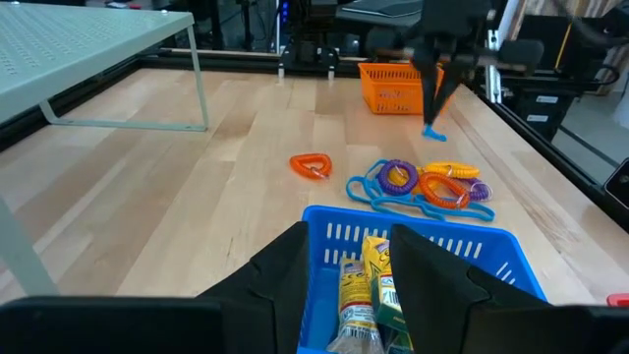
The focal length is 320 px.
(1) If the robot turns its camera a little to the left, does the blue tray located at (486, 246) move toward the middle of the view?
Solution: no
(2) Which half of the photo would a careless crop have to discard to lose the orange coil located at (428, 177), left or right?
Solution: right
